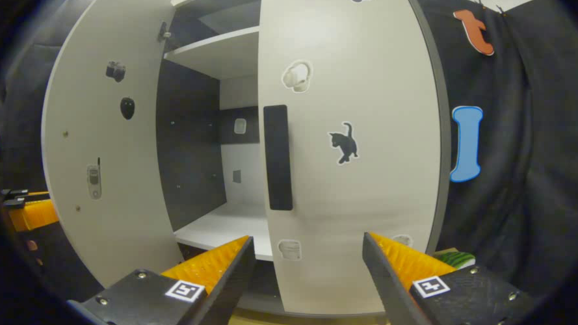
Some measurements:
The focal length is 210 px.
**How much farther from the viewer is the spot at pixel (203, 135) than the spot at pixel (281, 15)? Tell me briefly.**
Looks like 11.9 inches.

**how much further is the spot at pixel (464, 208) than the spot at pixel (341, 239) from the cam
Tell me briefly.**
9.2 inches more distance.

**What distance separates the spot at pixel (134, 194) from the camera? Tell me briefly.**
11.6 inches from the camera.

